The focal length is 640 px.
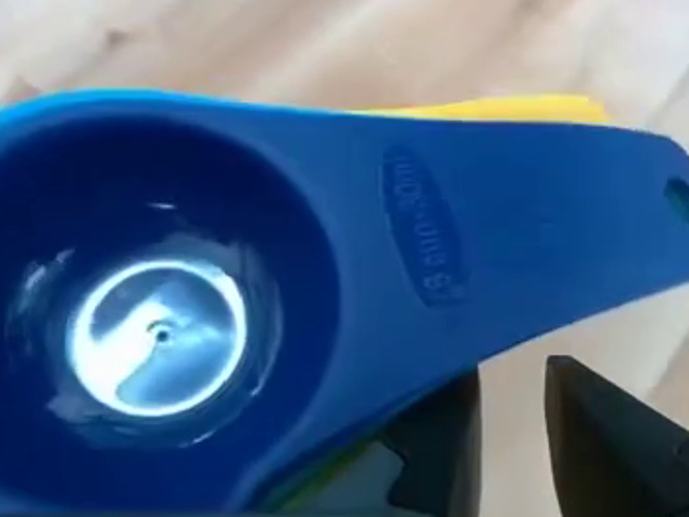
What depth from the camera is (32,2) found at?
18.3 centimetres

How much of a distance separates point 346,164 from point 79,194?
1.43 inches

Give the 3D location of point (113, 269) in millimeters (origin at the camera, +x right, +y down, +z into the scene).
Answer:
(-32, 2, 98)

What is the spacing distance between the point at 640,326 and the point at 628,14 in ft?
0.37

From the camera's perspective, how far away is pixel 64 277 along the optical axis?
0.313 feet

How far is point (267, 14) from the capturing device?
191mm

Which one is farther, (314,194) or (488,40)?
(488,40)

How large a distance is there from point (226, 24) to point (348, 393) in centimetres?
13.7

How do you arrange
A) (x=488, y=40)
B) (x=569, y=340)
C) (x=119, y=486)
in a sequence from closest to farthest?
(x=119, y=486), (x=569, y=340), (x=488, y=40)

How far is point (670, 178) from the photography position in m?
0.11

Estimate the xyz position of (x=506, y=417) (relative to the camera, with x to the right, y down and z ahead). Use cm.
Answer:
(4.2, 4.1, 16.0)

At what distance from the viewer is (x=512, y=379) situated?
16.3 cm

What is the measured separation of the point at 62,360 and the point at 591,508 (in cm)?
7.3

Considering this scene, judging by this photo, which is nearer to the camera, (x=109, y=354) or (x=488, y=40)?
(x=109, y=354)

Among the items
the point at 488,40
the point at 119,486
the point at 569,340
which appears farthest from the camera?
the point at 488,40

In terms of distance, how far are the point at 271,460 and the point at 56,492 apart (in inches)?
1.01

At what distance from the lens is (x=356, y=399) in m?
0.08

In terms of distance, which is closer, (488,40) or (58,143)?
(58,143)

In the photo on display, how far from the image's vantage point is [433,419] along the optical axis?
0.08 meters

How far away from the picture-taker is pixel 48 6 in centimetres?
18.4

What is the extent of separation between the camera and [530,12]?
0.671 ft

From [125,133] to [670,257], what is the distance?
90 millimetres

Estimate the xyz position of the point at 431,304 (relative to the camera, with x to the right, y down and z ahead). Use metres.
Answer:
(0.012, 0.007, 0.090)
